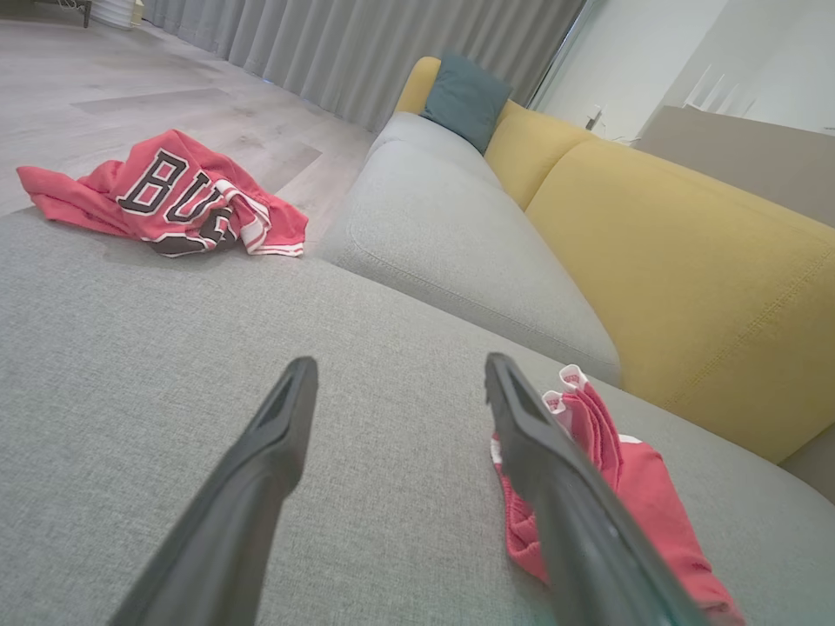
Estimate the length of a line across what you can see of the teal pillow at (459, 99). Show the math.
True span ~ 43.9 cm
Edges: (431, 88), (499, 116)
Apparent span = sqrt((499 - 431)**2 + (116 - 88)**2) = 74 px
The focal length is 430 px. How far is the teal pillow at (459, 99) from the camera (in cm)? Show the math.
Distance from the camera = focal length * true span / apparent span = 430 * 43.9 / 74 = 255.1 cm
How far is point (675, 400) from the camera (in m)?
0.70
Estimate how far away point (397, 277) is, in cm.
63.0
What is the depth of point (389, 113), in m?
3.42
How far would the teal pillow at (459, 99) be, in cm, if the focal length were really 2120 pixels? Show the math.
Distance from the camera = focal length * true span / apparent span = 2120 * 43.9 / 74 = 1257.7 cm
